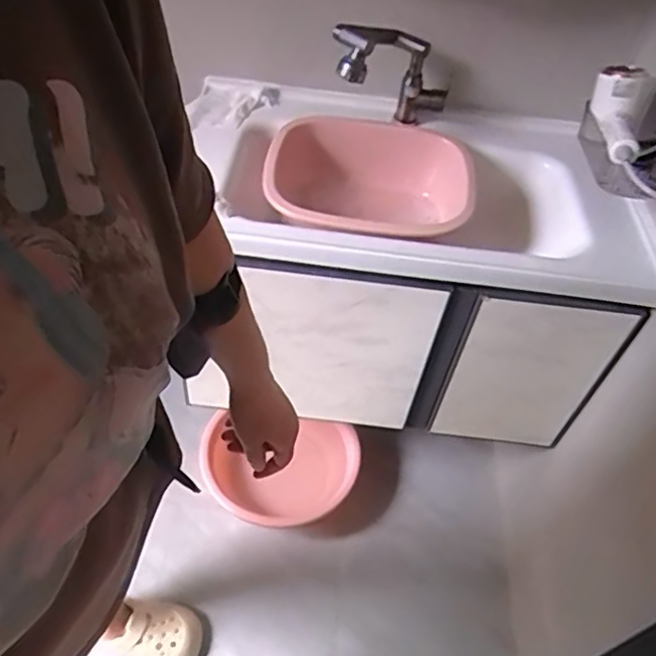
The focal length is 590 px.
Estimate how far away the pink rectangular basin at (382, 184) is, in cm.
99.7
